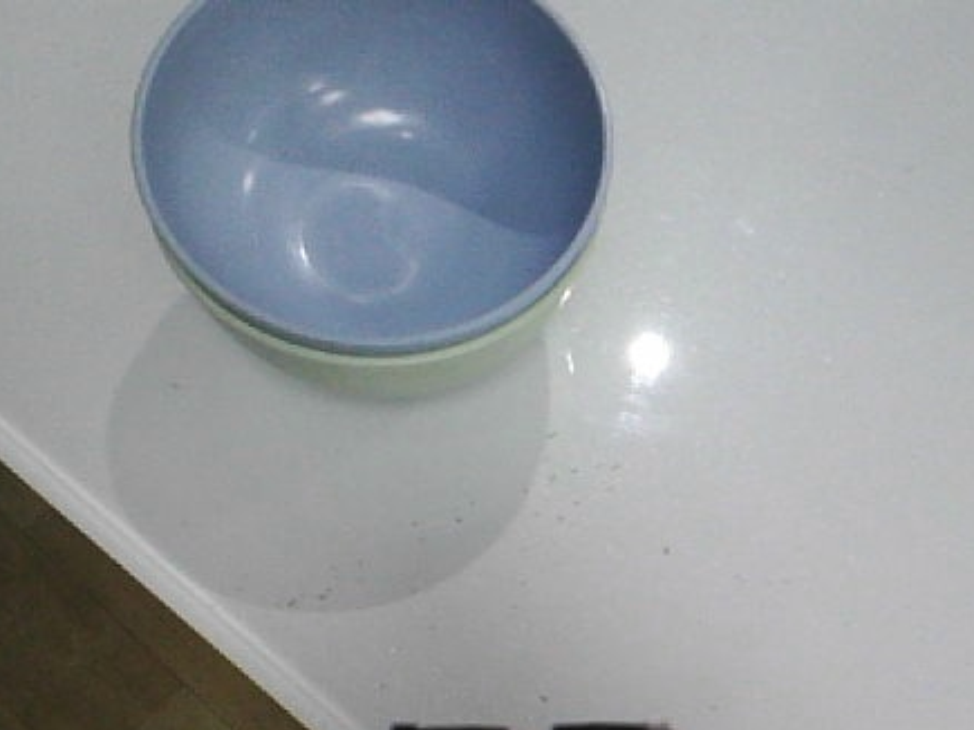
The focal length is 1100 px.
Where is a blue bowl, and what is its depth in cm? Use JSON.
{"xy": [370, 173], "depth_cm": 37.4}
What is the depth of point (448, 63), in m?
0.356
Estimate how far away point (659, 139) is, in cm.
41.5
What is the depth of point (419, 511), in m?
0.346
